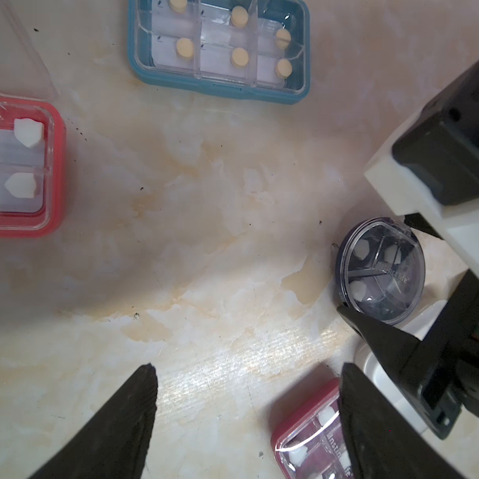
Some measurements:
Report fingertip-to-blue box @ (219, 46) range. (Unit: mm) Roughly is fine.
Around 187 mm
The maroon box @ (306, 431): nearer than 300 mm to the end effector's fingertips?
Yes
What distance lies between the pink-red box @ (52, 165) and the tips of the gripper in mm? Roughly is fine.
Around 135 mm
